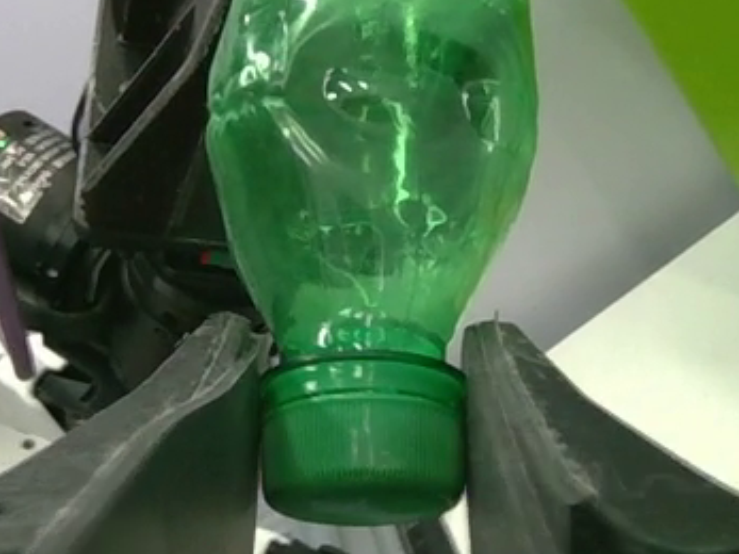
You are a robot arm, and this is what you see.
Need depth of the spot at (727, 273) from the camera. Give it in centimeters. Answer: around 74.2 cm
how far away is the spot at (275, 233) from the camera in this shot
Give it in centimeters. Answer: around 13.4 cm
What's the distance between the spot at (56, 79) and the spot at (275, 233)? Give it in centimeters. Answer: around 59.3 cm
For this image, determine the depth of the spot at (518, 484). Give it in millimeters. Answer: around 91 mm
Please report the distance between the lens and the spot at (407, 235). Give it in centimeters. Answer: around 13.2 cm
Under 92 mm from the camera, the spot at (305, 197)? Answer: no
